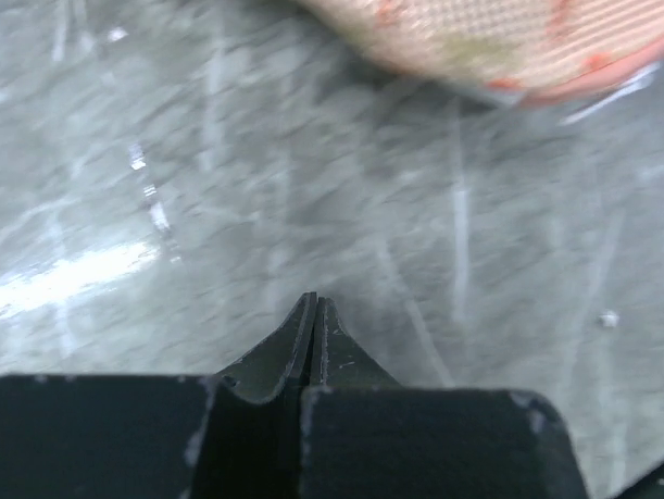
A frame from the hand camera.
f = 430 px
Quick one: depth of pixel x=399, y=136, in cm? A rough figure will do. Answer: ~18 centimetres.
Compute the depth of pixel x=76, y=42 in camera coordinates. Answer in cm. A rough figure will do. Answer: ~15 centimetres.
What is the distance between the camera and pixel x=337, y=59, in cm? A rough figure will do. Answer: ~18 centimetres.
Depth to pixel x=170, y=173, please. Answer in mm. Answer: ~157 millimetres.
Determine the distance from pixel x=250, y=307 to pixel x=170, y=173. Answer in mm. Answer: ~57 millimetres.
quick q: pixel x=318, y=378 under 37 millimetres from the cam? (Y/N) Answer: N.
